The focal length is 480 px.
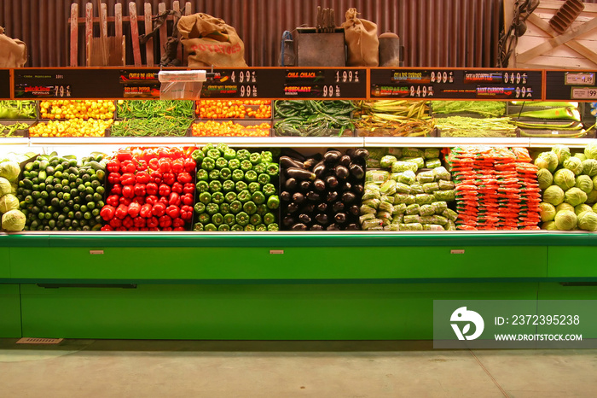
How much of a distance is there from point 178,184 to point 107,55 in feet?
9.63

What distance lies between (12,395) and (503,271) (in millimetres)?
3879

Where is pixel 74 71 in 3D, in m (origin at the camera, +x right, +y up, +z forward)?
(-2.28, 1.30, 4.87)

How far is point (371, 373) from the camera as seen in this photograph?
361 centimetres

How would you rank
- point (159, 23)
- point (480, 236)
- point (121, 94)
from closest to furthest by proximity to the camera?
point (480, 236) < point (121, 94) < point (159, 23)

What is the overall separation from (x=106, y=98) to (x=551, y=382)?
4695 mm

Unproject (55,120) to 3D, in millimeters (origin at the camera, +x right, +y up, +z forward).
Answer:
(-3166, 1015, 6215)

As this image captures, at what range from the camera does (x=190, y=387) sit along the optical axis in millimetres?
3408

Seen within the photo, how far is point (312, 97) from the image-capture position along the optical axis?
4.90 meters

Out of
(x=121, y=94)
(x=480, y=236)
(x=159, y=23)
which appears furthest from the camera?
(x=159, y=23)

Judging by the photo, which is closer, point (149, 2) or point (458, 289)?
point (458, 289)

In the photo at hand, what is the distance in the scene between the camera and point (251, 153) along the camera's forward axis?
502 centimetres

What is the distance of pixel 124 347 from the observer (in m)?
4.07

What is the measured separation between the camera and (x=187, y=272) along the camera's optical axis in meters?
4.06

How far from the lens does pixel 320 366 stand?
3.73m

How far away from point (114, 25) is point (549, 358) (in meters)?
6.65

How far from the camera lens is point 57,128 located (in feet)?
19.8

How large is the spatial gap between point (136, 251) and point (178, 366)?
1.02 metres

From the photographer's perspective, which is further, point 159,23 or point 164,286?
point 159,23

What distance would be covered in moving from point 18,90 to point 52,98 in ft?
1.25

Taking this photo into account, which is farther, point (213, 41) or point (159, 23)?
point (159, 23)

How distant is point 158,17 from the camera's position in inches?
257

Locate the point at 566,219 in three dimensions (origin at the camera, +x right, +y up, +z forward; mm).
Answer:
(2422, -189, 4316)
